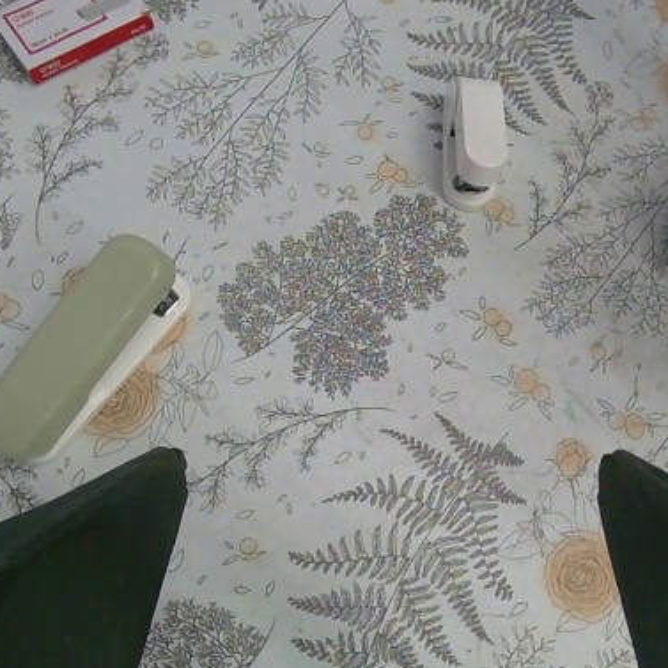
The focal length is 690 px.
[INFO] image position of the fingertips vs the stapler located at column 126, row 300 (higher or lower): lower
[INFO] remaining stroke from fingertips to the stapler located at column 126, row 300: 121 millimetres
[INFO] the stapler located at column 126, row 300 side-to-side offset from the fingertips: left: 109 millimetres
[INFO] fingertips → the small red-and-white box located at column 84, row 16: 322 millimetres
